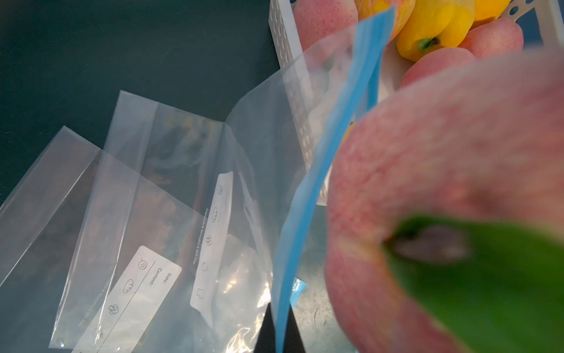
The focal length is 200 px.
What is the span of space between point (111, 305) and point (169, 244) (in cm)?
8.1

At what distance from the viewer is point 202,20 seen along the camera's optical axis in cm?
23.8

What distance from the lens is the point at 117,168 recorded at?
21.7 centimetres

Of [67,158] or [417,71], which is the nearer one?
[67,158]

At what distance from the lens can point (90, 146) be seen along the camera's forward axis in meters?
0.21

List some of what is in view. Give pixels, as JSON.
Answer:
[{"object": "blue zipper strip", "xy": [329, 159]}]

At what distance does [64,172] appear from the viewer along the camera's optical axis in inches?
8.28

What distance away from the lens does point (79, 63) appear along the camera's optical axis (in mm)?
216

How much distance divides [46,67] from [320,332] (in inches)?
16.69

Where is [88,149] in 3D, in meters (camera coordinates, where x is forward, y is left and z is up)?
(0.214, 0.207, 0.041)

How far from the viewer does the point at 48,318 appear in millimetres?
201

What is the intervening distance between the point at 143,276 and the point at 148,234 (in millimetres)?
42

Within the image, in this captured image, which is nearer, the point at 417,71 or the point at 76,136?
the point at 76,136

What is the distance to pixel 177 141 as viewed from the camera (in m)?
0.23

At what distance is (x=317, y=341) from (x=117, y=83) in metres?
0.37

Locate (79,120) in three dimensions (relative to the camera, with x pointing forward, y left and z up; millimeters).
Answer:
(214, 216, 71)

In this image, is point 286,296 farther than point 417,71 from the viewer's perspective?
No

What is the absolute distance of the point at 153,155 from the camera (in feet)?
0.73
